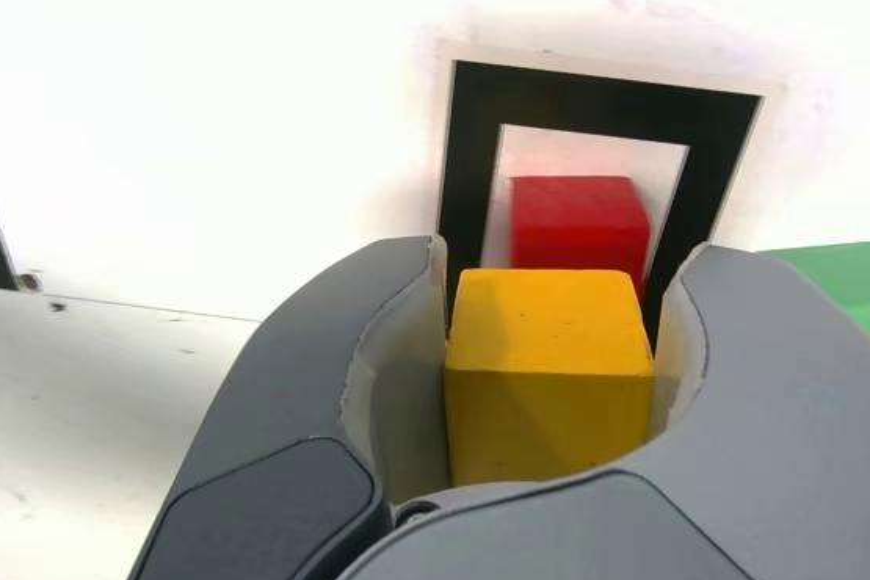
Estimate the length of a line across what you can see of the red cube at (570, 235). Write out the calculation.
Real size ≈ 3.9 cm
Opposite edges: (512, 234), (648, 237)
Size in the image = sqrt((648 - 512)^2 + (237 - 234)^2) = 136 px
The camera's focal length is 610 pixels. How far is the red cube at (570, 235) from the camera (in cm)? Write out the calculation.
Depth = focal length * real size / size in the image = 610 * 3.9 / 136 = 17.5 cm
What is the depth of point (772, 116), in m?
0.193
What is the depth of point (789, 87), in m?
0.187
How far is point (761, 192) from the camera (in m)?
0.206
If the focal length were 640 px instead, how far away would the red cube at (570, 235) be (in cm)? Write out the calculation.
Depth = focal length * real size / size in the image = 640 * 3.9 / 136 = 18.4 cm
